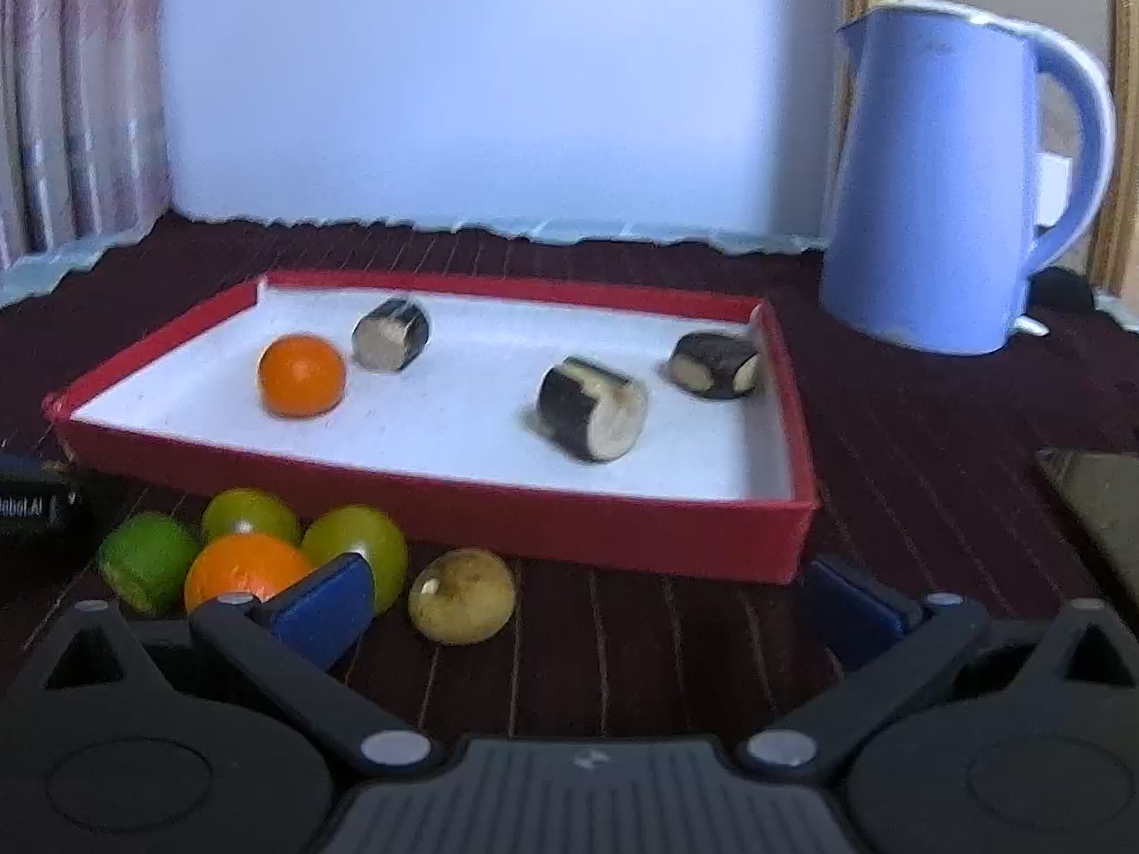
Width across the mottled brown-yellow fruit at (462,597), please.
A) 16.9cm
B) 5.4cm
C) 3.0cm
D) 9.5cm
C) 3.0cm
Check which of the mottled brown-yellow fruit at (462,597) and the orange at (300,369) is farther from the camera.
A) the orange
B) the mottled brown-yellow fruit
A) the orange
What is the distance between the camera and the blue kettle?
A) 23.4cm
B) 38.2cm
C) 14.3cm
B) 38.2cm
